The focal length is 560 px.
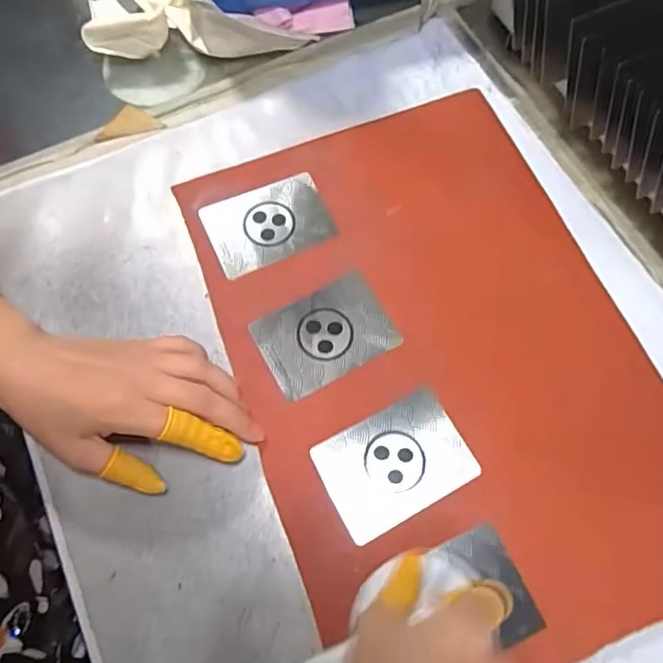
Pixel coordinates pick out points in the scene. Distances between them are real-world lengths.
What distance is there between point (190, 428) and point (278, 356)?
0.080m

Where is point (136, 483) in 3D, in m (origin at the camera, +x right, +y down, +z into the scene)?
(-0.115, 0.089, 0.325)

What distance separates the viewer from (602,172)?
44.4 cm

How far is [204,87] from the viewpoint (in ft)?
1.565

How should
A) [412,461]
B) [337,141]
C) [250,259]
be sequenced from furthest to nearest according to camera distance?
1. [337,141]
2. [250,259]
3. [412,461]

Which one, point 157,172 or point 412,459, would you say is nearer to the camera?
point 412,459

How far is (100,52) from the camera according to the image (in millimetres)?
483

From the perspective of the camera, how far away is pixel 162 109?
0.472m

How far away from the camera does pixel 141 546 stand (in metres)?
0.334

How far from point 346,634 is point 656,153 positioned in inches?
14.04

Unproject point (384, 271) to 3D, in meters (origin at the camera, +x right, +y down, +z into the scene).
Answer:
(0.037, -0.043, 0.395)

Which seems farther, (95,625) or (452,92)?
(452,92)

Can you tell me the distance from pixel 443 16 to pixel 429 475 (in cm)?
41.2

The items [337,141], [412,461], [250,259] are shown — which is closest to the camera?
[412,461]

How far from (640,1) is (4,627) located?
1.703ft

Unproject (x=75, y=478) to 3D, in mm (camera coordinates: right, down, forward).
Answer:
(-162, 93, 348)

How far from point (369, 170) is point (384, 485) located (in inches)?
9.16

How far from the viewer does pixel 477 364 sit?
1.269 feet

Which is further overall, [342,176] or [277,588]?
[342,176]

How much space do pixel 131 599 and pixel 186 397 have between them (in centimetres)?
12.4

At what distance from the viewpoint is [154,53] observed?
504 mm

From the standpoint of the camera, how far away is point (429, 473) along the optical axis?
0.344m

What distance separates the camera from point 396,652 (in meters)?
0.253
